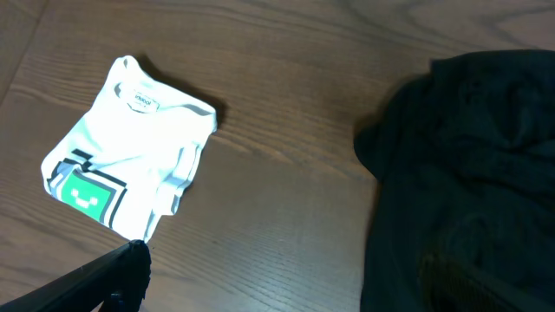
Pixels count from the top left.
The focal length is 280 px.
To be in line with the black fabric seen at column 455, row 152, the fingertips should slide 0.213 metres to the right.
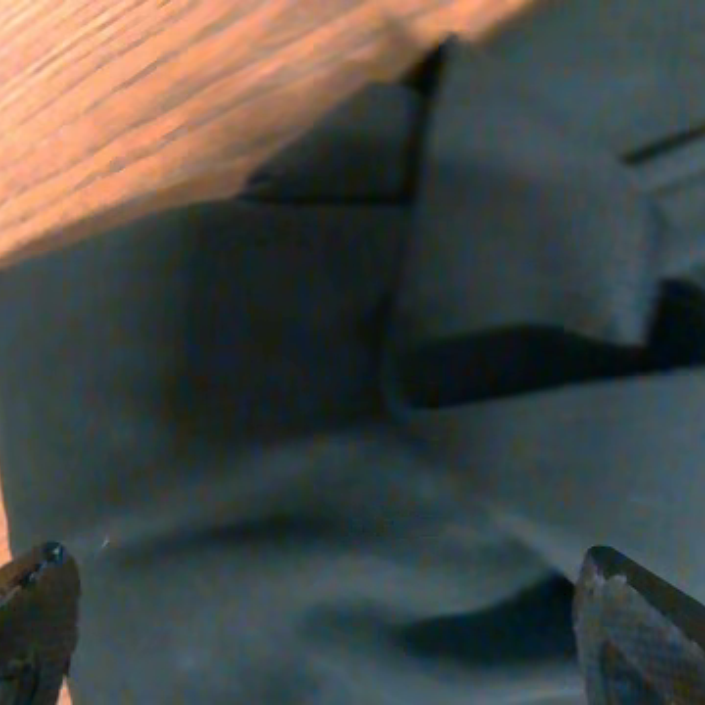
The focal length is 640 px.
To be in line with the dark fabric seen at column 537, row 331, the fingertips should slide 0.070 metres to the right.
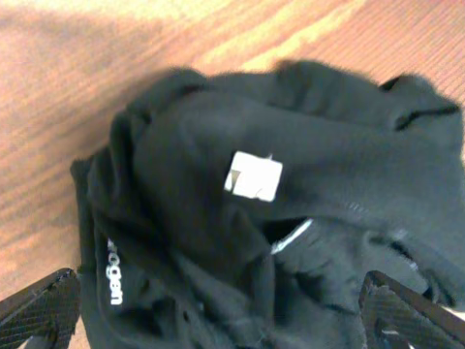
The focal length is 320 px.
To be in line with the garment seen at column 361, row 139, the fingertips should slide 0.087 metres to the right.
